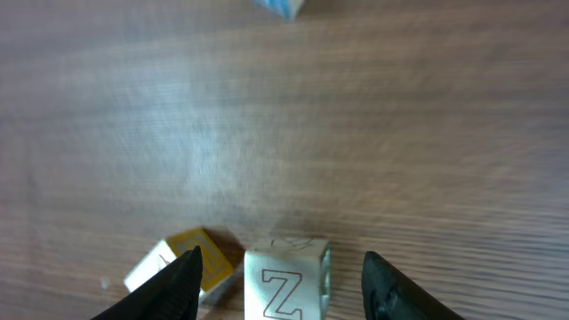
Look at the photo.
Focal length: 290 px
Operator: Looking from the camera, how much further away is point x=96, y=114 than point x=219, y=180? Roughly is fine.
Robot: 0.02 meters
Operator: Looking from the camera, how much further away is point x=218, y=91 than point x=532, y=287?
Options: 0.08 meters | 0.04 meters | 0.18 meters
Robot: 0.04 meters
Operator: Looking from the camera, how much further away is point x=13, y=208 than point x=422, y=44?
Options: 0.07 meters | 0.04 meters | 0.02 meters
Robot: 0.07 meters
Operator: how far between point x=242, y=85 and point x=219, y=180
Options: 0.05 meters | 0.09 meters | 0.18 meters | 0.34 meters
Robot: 0.05 meters
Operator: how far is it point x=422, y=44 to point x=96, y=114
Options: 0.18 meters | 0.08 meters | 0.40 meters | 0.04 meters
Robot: 0.18 meters
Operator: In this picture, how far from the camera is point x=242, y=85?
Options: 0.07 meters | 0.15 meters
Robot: 0.15 meters
